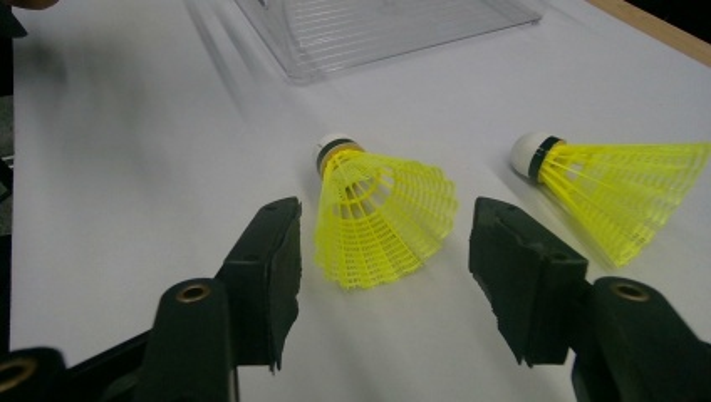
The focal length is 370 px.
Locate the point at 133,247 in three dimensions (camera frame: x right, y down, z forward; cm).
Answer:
(-10.5, 2.1, 17.2)

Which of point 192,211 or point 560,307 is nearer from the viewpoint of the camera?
point 560,307

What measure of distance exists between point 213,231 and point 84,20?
9.31 inches

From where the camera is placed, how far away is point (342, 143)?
18.9cm

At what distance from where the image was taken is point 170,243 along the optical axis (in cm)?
17.5

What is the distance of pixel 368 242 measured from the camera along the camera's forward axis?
17.7cm

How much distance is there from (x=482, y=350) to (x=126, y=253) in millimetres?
167

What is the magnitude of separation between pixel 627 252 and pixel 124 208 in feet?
0.845

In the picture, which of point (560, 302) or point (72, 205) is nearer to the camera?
point (560, 302)

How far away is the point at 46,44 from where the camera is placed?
0.858 ft

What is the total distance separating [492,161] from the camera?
0.732ft

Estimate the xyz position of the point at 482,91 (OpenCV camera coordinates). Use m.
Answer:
(0.094, -0.082, 0.267)

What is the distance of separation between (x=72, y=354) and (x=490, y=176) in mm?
219

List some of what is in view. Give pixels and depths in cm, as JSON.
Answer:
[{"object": "shuttlecock", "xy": [381, 221], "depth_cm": 18.3}]

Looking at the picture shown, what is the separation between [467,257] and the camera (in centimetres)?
18.2

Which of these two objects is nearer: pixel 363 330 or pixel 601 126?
pixel 363 330

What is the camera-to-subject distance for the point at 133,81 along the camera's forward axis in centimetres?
24.5

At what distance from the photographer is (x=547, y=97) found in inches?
10.53
